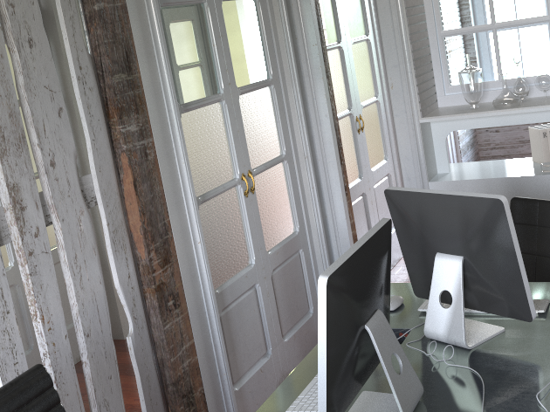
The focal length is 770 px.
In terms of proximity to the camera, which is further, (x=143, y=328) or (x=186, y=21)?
(x=186, y=21)

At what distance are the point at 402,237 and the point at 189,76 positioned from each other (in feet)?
4.35

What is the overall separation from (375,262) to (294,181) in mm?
2164

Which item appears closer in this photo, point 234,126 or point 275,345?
point 234,126

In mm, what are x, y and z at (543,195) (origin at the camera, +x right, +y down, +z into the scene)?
(1359, -54, 3861)

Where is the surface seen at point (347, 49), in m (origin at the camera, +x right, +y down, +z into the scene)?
(0.48, -1.02, 4.98)

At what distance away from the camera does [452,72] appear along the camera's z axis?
424 cm

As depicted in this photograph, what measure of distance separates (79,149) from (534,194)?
2.73 meters

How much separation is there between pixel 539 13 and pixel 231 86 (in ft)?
5.51

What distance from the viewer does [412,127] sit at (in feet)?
13.3

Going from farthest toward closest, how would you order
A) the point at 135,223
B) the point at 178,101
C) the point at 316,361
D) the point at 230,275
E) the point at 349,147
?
the point at 349,147 → the point at 230,275 → the point at 178,101 → the point at 135,223 → the point at 316,361

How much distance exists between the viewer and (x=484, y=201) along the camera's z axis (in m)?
2.25

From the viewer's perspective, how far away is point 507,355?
2.32 metres

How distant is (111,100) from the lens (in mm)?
2890

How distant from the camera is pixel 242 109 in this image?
380 cm

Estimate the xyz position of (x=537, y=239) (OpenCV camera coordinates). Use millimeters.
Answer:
(1100, 141, 3212)

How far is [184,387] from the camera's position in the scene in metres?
3.19

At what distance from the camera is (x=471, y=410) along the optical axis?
81.2 inches

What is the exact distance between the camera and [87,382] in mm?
2790

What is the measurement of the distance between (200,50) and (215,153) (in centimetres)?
48

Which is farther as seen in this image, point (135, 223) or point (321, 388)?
point (135, 223)

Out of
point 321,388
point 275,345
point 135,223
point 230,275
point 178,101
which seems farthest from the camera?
point 275,345

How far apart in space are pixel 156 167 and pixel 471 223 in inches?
52.1
